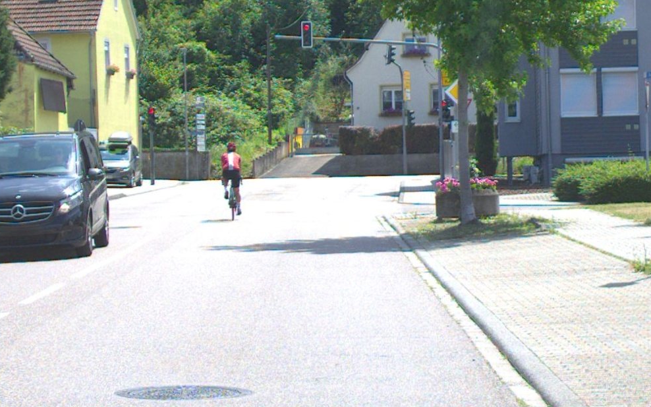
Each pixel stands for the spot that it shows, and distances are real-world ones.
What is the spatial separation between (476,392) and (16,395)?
113 inches

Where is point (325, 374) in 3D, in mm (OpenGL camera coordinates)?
(-3, -1141, -15230)

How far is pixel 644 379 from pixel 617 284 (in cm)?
861

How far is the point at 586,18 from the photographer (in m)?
38.2

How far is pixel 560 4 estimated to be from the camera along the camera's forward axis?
3636 cm

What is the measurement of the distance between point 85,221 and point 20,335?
14698mm

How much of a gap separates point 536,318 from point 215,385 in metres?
5.58

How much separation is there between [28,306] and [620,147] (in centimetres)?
5035

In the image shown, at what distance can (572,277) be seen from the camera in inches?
978

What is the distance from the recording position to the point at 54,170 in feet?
110

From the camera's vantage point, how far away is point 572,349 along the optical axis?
16696 mm

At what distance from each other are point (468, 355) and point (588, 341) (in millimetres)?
1018

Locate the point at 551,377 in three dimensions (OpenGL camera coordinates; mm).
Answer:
(1477, -1127, -14747)

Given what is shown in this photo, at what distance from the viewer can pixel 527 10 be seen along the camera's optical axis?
37243 millimetres

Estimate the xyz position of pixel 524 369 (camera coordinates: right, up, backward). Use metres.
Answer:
(1.39, -1.16, -15.83)

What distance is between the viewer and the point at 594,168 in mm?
58848

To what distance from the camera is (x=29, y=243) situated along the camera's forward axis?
108 feet

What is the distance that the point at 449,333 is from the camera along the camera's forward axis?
18589mm
